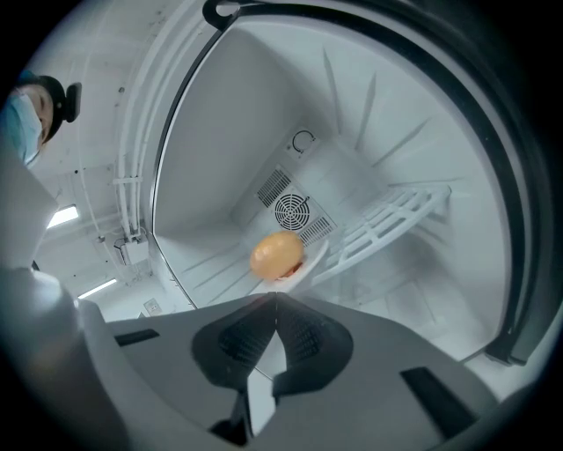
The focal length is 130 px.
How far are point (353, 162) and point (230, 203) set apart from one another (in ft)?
0.99

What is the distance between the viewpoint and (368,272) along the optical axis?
24.9 cm

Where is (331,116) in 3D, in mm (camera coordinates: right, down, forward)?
(77, -161, 154)

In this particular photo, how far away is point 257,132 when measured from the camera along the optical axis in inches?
8.04

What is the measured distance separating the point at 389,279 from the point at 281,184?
0.31m

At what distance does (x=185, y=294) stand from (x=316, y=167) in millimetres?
359

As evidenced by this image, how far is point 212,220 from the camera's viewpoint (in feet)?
1.13

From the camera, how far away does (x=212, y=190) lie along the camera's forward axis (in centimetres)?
25.8

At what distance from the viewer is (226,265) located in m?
0.30

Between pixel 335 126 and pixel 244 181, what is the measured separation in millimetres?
225

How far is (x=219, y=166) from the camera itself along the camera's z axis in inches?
8.55

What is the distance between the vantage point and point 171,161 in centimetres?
14.3

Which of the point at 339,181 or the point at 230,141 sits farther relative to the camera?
the point at 339,181

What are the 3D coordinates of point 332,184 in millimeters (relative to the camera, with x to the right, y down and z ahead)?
(104, -82, 241)

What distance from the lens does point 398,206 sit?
0.341 ft

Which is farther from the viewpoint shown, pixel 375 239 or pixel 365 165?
pixel 365 165

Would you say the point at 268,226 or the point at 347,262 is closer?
the point at 347,262

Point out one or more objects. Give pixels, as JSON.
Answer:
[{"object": "wire shelf", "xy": [387, 220]}]
